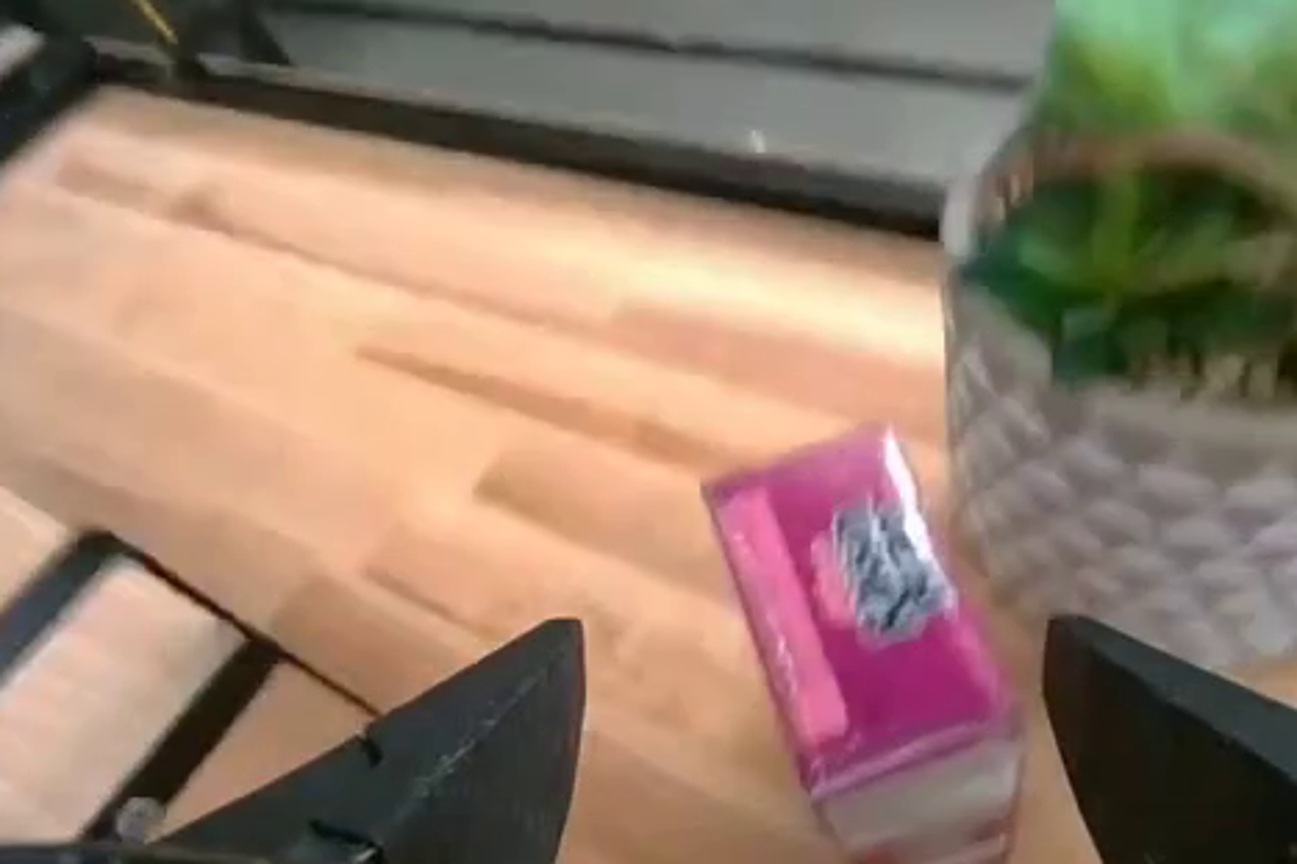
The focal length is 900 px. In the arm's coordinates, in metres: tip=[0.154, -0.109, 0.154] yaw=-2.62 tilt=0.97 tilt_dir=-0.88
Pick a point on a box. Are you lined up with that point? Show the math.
Box: pixel (867, 651)
Where the gripper would land if lowered vertically: (869, 789)
Gap right in the picture ≈ 0.003 m
Gap up in the picture ≈ 0.023 m
Picture right, in the arm's axes = (cos(yaw), sin(yaw)) = (cos(-2.62), sin(-2.62)) = (-0.867, -0.498)
Picture up, in the arm's axes = (-sin(yaw), cos(yaw)) = (0.498, -0.867)
Move = gap right · picture right + gap up · picture up = 0.003 · (-0.867, -0.498) + 0.023 · (0.498, -0.867) = (0.009, -0.021) m
Target = tip + move = (0.154, -0.109) + (0.009, -0.021) = (0.163, -0.130) m
Length of the move = √(0.009² + (-0.021)²) = 0.023 m
Lined up (within 0.02 m)? 0.023 ≥ 0.02, so no
